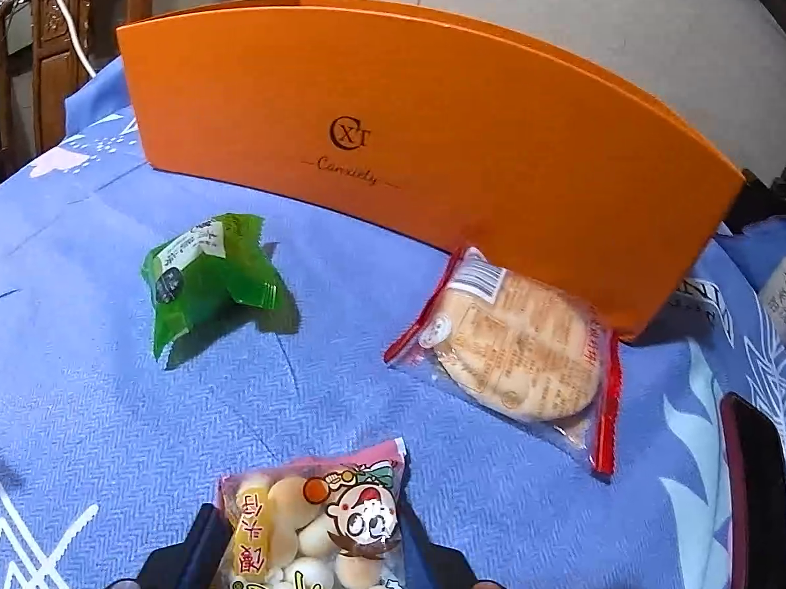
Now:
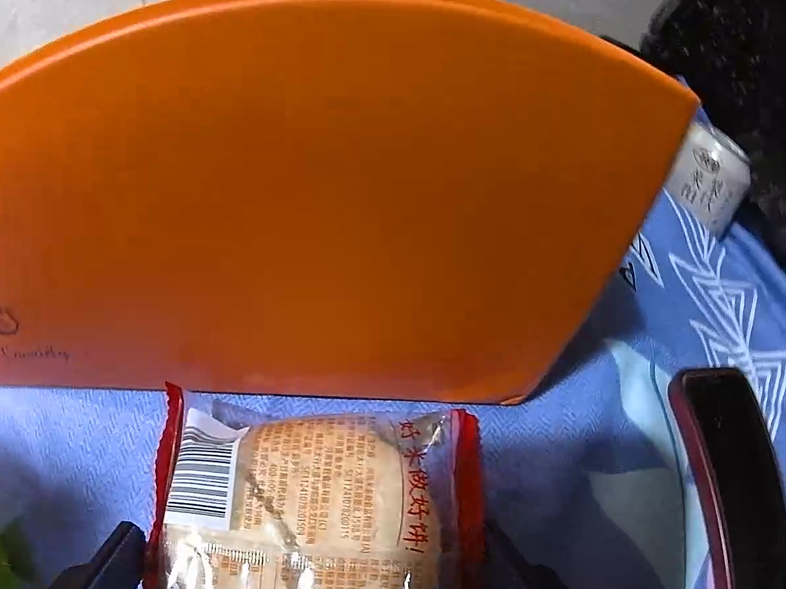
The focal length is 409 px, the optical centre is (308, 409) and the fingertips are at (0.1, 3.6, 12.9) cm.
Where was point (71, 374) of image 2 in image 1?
[355, 201]
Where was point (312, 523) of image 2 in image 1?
[537, 324]
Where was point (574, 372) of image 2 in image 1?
[665, 343]
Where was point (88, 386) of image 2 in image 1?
[360, 217]
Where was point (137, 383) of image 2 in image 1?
[409, 228]
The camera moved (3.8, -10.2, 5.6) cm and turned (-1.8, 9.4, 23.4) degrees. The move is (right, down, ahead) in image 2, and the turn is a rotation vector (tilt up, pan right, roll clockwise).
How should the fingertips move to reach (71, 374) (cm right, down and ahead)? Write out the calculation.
Match in image 1: (355, 201)
Lens distortion: too large to triangulate
Depth by eye ≈ 13.8 cm
Right of the camera ≈ -9.1 cm
Down from the camera ≈ -1.3 cm
Offset = (right, down, depth) - fingertips = (-9.1, -1.3, 13.8) - (0.1, 3.6, 12.9) = (-9.2, -4.9, 0.9) cm
Between the fingers? no
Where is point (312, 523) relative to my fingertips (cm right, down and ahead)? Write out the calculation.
Match in image 1: (537, 324)
Lens distortion: too large to triangulate
Depth by eye ≈ 10.4 cm
Right of the camera = (x - centre x) × depth / focal length = (312 - 308) × 10.4 / 409 = 0.1 cm
Down from the camera = (y - centre y) × depth / focal length = (523 - 409) × 10.4 / 409 = 2.9 cm
Offset = (right, down, depth) - fingertips = (0.1, 2.9, 10.4) - (0.1, 3.6, 12.9) = (0.0, -0.7, -2.5) cm
Between the fingers? maybe
